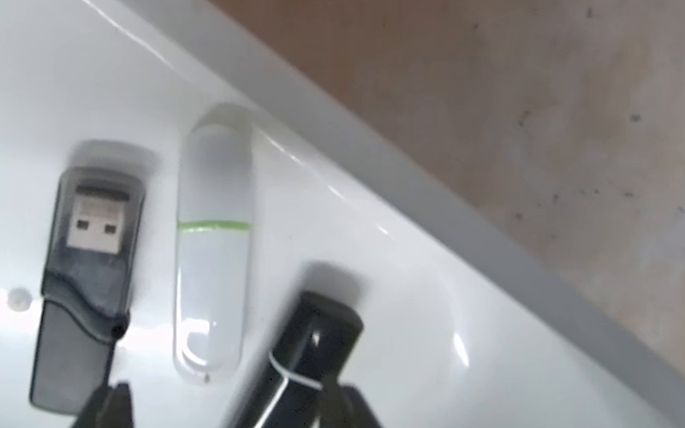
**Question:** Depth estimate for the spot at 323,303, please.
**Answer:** It's about 148 millimetres away.

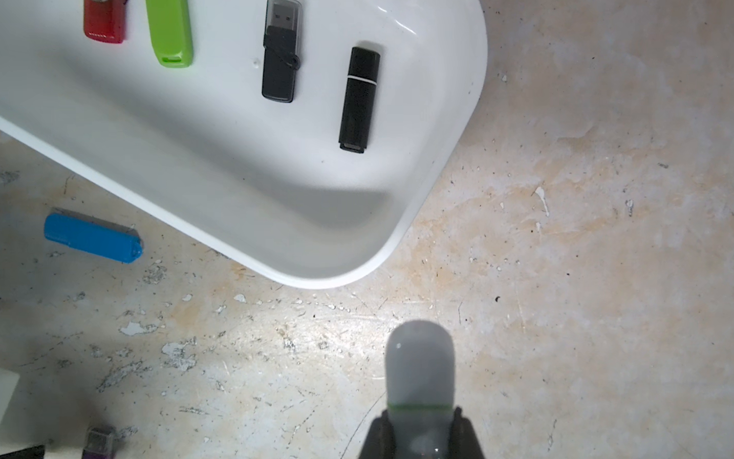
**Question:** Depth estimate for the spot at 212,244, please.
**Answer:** It's about 173 millimetres away.

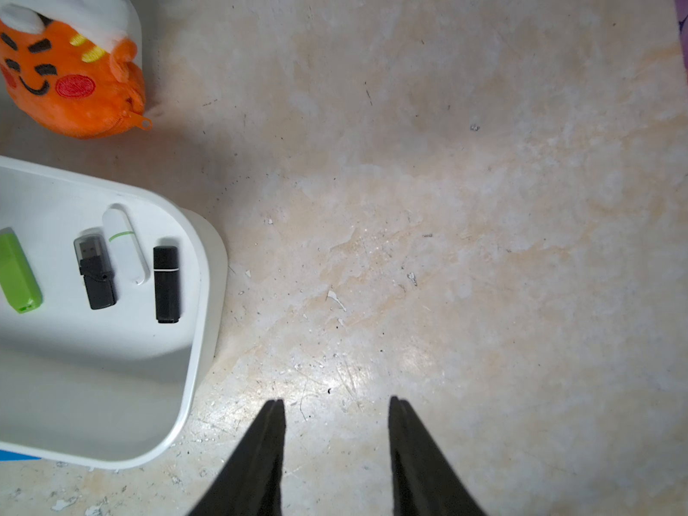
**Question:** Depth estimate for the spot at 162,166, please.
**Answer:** It's about 219 millimetres away.

